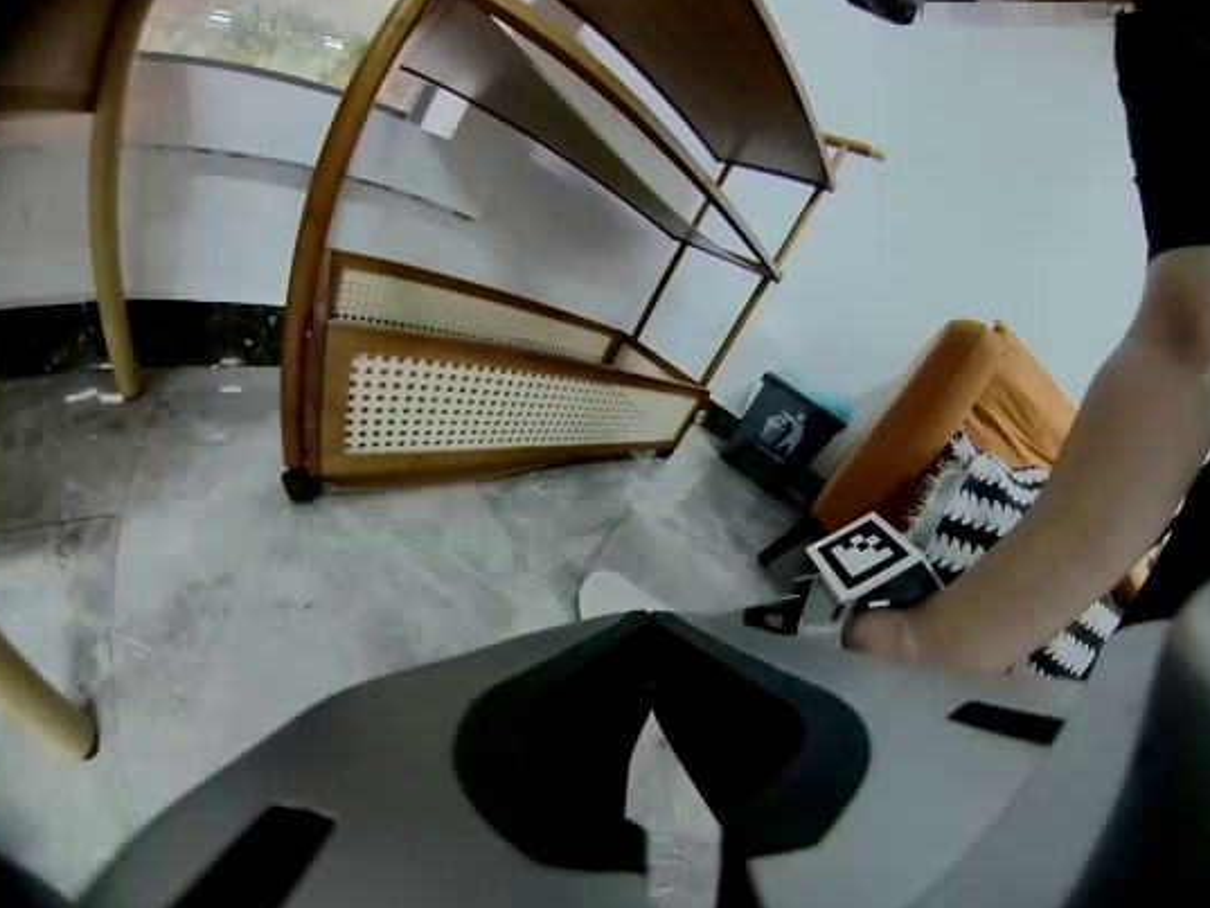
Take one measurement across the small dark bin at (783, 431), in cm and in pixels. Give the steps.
Real span ≈ 22.6 cm
Edge pixels: (745, 414), (810, 459)
Apparent span = √((810 - 745)² + (459 - 414)²) = 79 px
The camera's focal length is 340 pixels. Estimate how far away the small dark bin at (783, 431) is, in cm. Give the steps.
Distance from the camera = focal length × real span / apparent span = 340 × 22.6 / 79 = 97.3 cm
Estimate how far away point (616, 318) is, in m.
0.819
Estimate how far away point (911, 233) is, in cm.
83.4
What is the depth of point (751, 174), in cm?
88.6
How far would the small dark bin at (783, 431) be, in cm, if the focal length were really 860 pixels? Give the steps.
Distance from the camera = focal length × real span / apparent span = 860 × 22.6 / 79 = 246.0 cm
